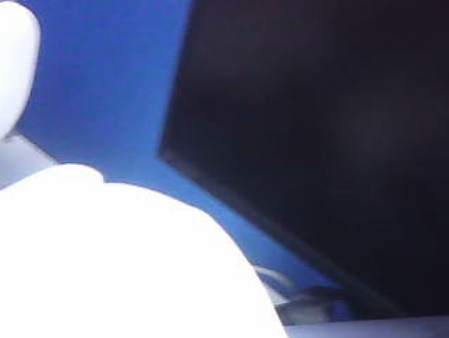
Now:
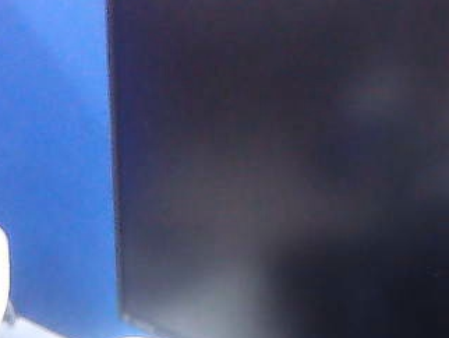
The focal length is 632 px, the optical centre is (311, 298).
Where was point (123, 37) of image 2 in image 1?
out of view
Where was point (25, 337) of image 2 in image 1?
[17, 155]
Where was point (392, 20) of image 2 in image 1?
out of view
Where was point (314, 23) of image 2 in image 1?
out of view
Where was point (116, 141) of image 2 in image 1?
out of view
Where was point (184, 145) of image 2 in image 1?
out of view
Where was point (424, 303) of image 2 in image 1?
out of view
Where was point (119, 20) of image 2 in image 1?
out of view
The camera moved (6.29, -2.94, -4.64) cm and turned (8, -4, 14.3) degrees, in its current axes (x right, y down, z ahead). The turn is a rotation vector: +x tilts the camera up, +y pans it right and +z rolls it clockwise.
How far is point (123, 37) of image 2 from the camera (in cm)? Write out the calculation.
In image 1: out of view, so can't triangulate
Estimated depth: about 42.4 cm
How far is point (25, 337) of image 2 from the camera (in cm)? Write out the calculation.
In image 1: (17, 155)
Lens distortion: small
Corrected for the turn = (17, 155) rotated by (-8, 4, -14.3) degrees = (58, 315)
Disparity in x = 58 - 25 = 33 px
Pixels from centre = 58 - 311 = -253 px
Depth = (focal length * move right - pixels from centre * move ahead) / disparity = (632 * 6.29 - (-253) * (-4.64)) / 33 = (3975.28 - 1173.92) / 33 = 2801.36 / 33 = 84.9 cm
